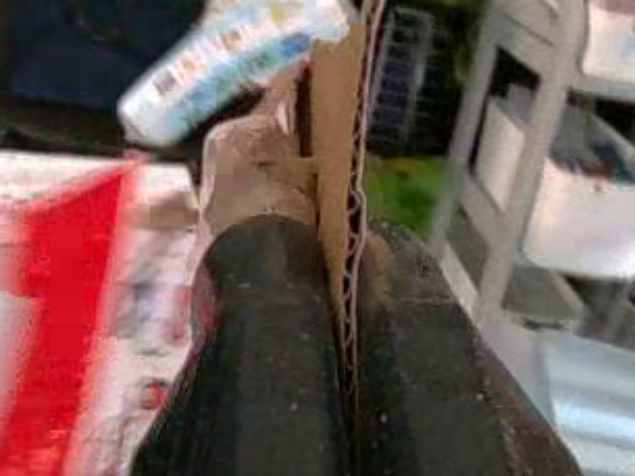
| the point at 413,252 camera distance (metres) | 0.083 |
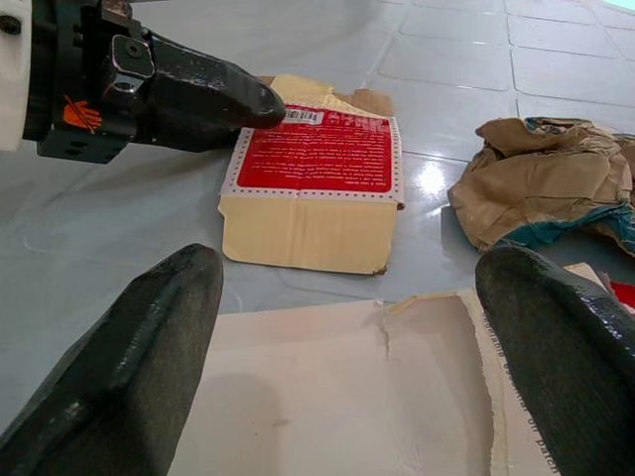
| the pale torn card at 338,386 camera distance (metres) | 0.122 |
